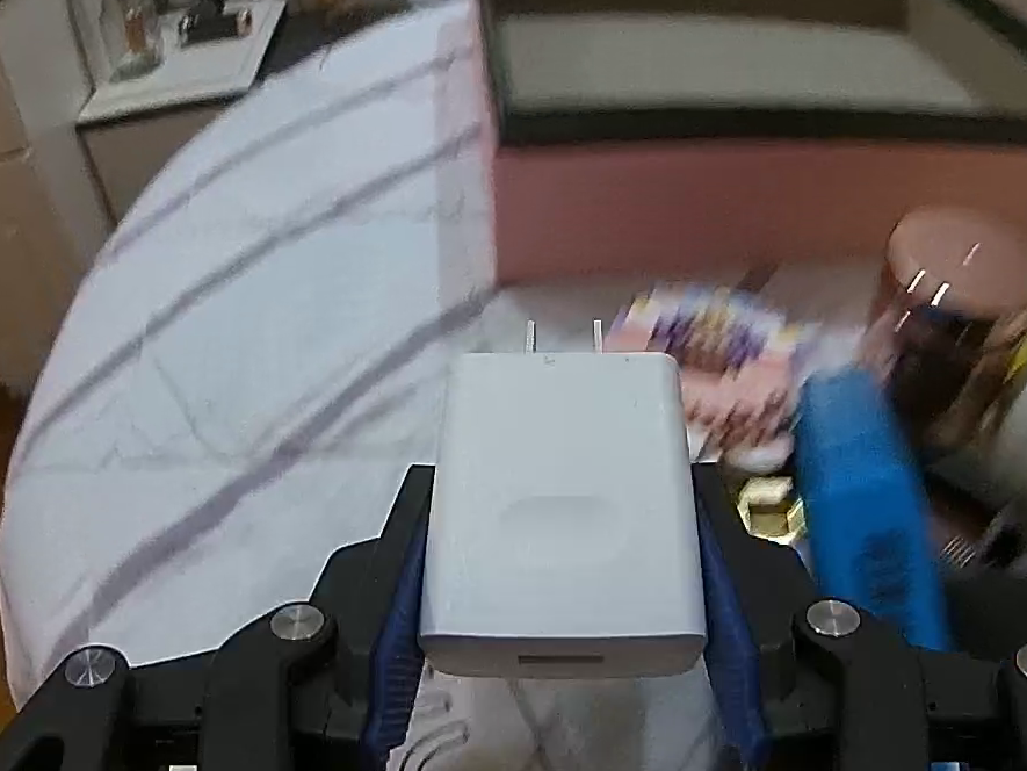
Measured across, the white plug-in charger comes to 3.7 cm.
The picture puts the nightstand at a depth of 95.3 cm.
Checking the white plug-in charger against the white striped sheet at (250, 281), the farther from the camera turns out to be the white striped sheet.
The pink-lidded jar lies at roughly 15.6 cm from the camera.
